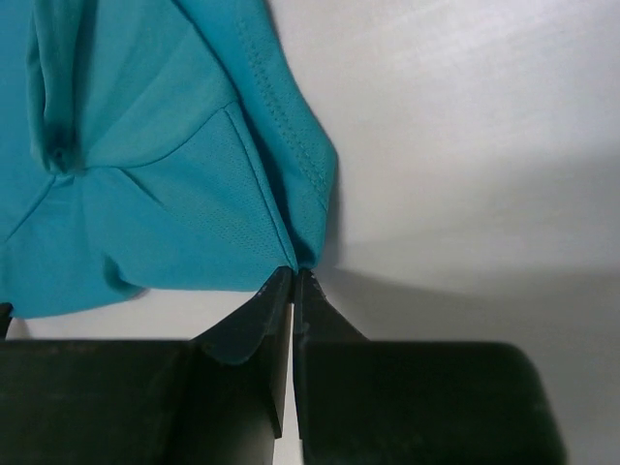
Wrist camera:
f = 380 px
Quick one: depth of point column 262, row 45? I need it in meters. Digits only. 0.145
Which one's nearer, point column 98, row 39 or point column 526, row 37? point column 526, row 37
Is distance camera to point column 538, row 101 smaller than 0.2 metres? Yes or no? Yes.
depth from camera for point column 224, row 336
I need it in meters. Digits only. 0.081
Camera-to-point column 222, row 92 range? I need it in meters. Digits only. 0.159
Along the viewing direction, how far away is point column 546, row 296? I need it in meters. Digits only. 0.111
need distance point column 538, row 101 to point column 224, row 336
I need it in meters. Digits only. 0.100
